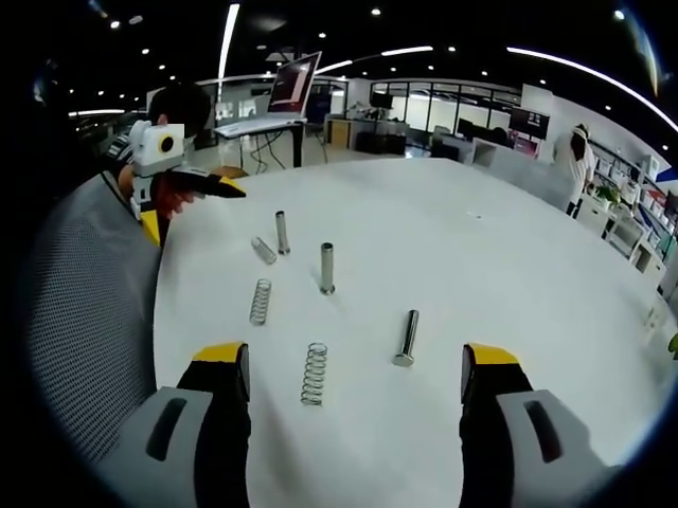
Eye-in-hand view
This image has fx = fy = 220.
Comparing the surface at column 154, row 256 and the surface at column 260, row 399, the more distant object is the surface at column 154, row 256.
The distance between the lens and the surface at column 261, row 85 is 163 inches.
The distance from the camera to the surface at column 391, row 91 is 187 inches.
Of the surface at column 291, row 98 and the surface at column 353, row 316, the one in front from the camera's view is the surface at column 353, row 316.
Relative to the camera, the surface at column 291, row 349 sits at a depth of 7 inches.
